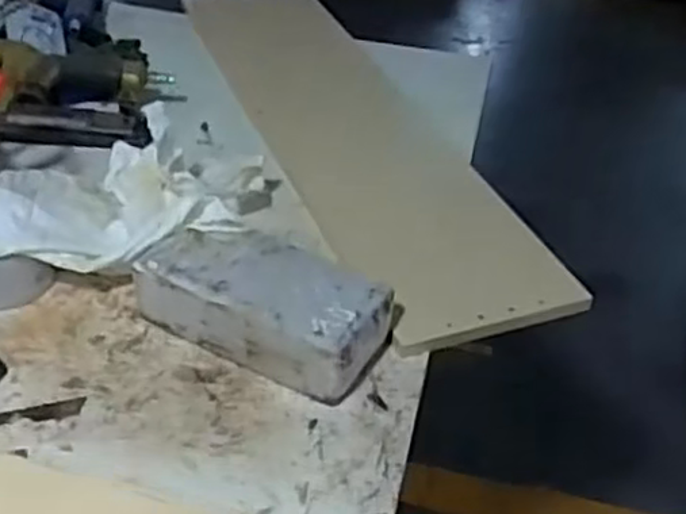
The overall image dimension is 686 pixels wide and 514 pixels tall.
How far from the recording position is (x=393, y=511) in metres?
0.63

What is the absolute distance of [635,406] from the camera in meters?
1.96

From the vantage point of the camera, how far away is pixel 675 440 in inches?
73.60

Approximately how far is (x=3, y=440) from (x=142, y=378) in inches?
4.52

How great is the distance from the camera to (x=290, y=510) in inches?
24.58

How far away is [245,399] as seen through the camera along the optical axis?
71.0 cm

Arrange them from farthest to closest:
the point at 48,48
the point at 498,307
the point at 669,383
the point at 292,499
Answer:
the point at 669,383, the point at 48,48, the point at 498,307, the point at 292,499

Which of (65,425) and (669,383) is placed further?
(669,383)

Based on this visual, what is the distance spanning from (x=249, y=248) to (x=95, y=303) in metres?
0.15

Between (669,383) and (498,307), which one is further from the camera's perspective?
(669,383)

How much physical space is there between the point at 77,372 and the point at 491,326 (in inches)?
14.20

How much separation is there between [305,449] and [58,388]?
209 millimetres

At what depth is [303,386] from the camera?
0.71 m

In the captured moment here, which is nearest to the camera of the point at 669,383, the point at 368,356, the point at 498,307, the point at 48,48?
the point at 368,356

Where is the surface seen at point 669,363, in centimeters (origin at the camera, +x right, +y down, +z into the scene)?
(75.1, 24.5, 196.8)

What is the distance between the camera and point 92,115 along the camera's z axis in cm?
103.0

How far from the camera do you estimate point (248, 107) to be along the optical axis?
45.25 inches

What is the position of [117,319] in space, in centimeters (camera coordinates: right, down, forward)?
(-20.1, 5.6, 78.1)

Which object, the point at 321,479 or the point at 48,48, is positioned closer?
the point at 321,479

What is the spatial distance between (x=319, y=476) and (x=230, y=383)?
0.12m

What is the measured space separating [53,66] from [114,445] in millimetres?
559

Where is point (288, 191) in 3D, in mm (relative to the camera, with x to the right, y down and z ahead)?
(-60, -73, 967)

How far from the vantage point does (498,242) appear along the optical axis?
0.91 metres
